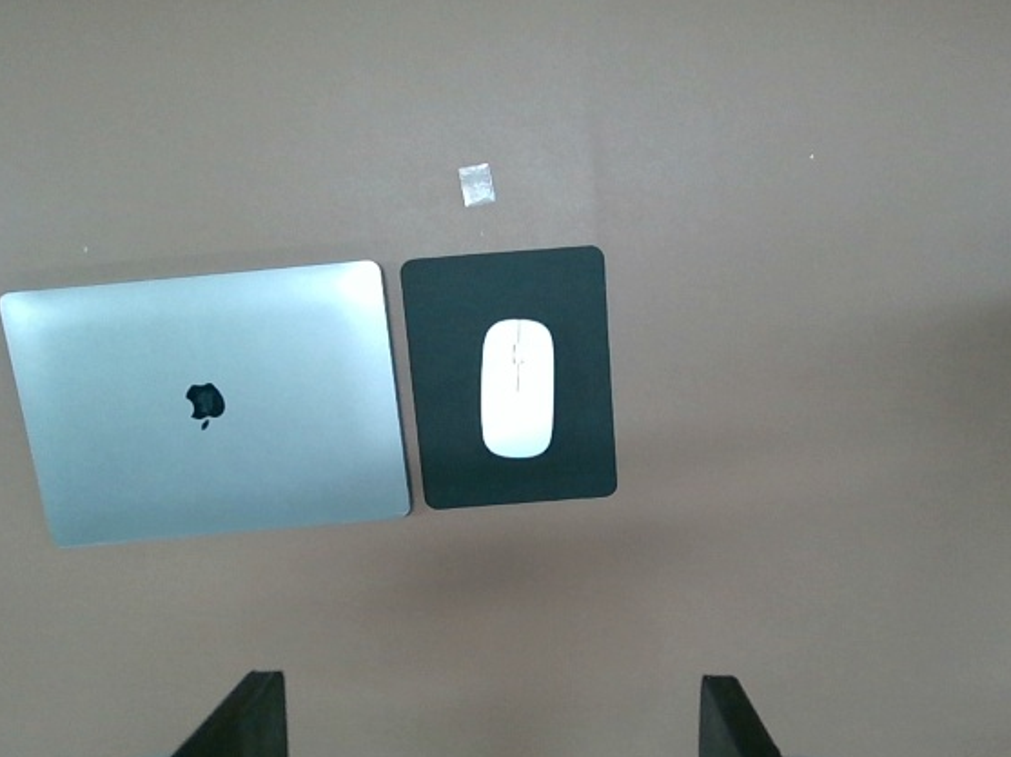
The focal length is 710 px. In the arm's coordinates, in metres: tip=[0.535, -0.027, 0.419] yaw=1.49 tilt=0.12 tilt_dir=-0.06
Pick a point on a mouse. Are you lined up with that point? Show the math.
Mouse: pixel (516, 387)
Going straight down, the gripper lands at: (525, 397)
Error right in the picture: about -0.008 m
Error up in the picture: about 0.007 m
Picture right, in the arm's axes = (cos(yaw), sin(yaw)) = (cos(1.49), sin(1.49)) = (0.081, 0.997)
Picture up, in the arm's axes = (-sin(yaw), cos(yaw)) = (-0.997, 0.081)
Move = error right * picture right + error up * picture up = -0.008 * (0.081, 0.997) + 0.007 * (-0.997, 0.081) = (-0.008, -0.007) m
Goal = tip + move = (0.535, -0.027) + (-0.008, -0.007) = (0.527, -0.034) m
Length of the move = sqrt((-0.008)^2 + (-0.007)^2) = 0.011 m
Lined up (within 0.02 m)? 0.011 < 0.02, so yes
